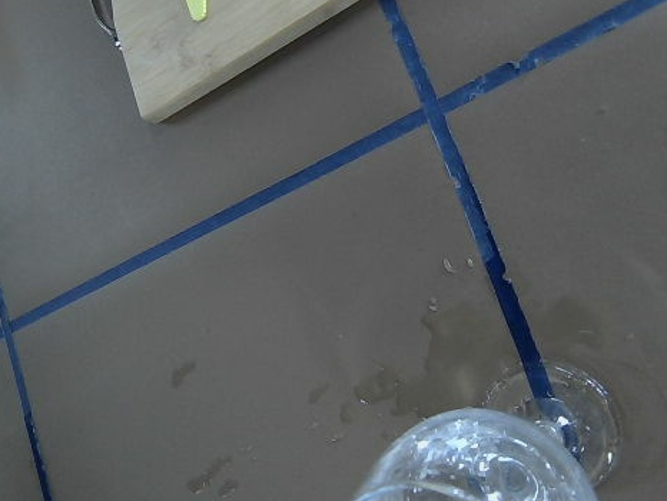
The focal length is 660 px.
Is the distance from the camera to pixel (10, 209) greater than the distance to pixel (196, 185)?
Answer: yes
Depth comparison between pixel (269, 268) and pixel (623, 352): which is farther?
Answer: pixel (269, 268)
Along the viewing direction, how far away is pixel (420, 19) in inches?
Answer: 15.3
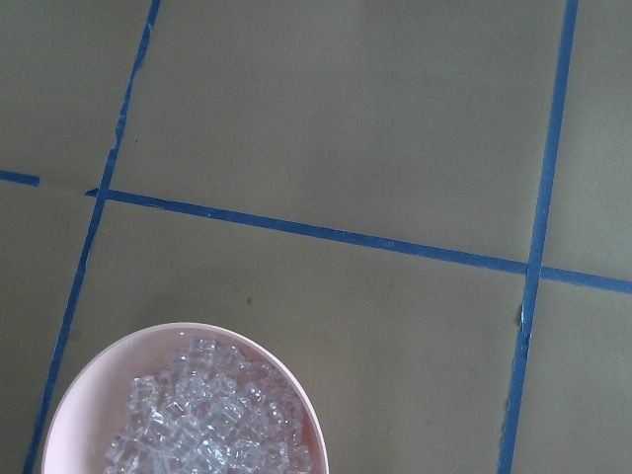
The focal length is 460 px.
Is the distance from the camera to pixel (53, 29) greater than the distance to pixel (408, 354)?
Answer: yes
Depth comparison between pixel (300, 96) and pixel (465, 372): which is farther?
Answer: pixel (300, 96)
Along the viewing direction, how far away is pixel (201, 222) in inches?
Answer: 17.0
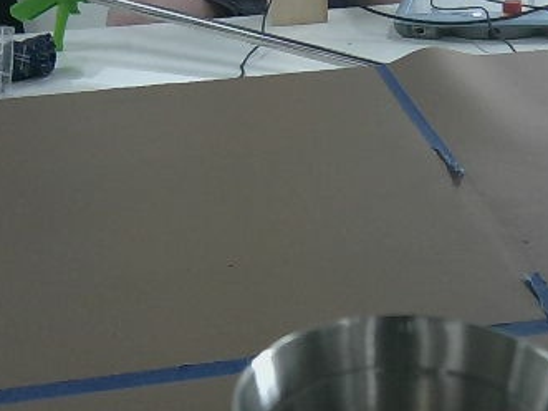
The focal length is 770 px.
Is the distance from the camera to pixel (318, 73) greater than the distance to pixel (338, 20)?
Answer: no
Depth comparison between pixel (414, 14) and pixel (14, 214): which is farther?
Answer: pixel (414, 14)
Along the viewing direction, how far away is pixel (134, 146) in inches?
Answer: 21.9
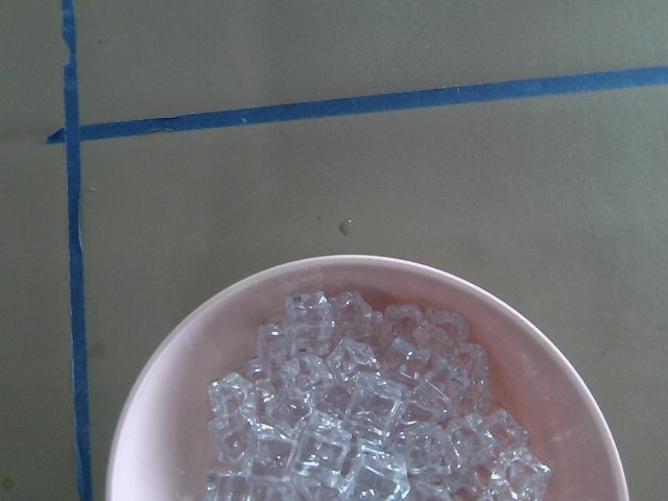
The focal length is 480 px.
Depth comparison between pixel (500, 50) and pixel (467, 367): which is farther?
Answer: pixel (500, 50)
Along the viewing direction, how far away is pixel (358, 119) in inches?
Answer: 11.4
